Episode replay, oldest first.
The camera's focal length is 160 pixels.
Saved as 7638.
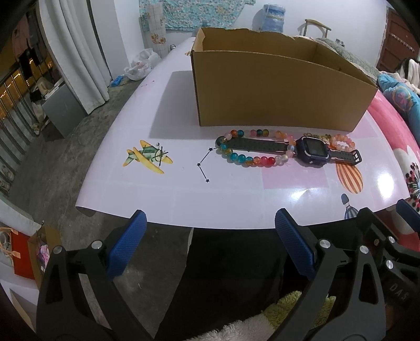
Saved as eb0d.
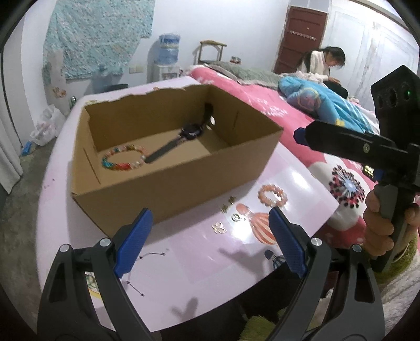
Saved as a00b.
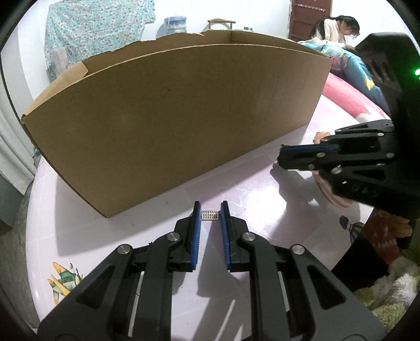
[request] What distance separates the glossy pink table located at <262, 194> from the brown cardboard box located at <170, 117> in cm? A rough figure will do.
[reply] 10 centimeters
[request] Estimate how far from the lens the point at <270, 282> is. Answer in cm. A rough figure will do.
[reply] 5 centimeters
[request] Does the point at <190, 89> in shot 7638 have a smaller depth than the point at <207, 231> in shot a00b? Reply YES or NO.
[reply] NO
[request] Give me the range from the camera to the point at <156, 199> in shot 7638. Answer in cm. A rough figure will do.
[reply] 17 centimeters
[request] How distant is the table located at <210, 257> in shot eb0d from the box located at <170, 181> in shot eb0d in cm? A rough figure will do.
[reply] 12 centimeters
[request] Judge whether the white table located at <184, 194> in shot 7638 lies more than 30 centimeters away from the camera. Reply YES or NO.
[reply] NO
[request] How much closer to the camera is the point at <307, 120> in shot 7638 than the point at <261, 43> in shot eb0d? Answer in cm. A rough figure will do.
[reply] 186 centimeters
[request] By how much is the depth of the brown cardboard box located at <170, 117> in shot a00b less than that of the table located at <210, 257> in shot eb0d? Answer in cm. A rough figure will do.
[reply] 11 centimeters
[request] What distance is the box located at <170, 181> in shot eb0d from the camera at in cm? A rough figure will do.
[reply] 16 centimeters
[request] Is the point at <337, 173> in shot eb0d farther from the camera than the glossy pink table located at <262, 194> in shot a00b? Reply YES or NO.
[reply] YES
